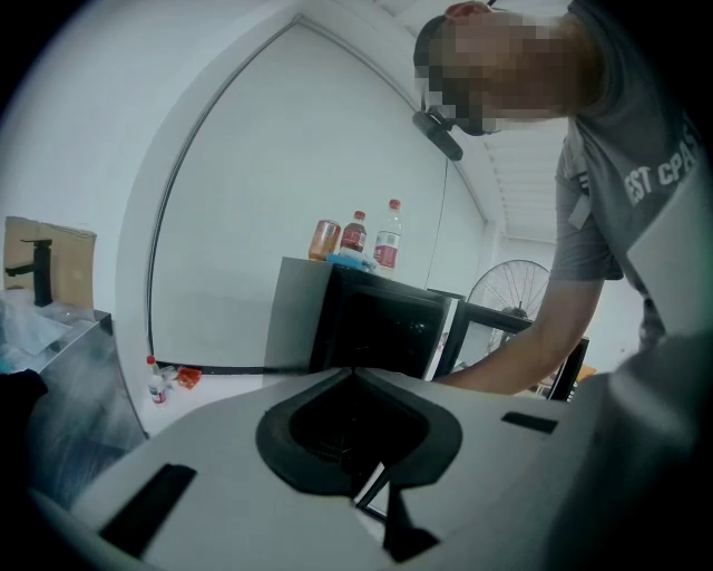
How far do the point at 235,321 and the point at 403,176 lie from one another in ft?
4.429

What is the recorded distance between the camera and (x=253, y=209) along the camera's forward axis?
23.71 inches

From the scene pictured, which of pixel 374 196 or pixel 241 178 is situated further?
pixel 374 196

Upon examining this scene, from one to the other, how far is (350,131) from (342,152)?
165mm

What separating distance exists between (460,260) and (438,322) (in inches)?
74.56

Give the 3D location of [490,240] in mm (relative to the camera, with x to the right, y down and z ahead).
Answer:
(2304, -768, 2336)

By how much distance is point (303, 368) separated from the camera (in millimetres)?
228

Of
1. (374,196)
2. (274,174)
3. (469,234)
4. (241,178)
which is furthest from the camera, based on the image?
(469,234)

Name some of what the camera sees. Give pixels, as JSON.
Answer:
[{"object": "fridge", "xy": [379, 325]}]

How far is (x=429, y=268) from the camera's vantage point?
1449 mm

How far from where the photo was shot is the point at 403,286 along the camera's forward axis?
0.300 m

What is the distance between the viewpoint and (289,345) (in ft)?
0.972

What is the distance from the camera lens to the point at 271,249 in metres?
0.687

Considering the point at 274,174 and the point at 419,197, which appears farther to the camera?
the point at 419,197

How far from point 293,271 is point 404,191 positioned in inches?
43.13

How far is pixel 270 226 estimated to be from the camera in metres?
0.662

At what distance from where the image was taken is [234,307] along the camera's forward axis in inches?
25.22

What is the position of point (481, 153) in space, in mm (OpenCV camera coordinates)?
(1480, -1539, 1366)
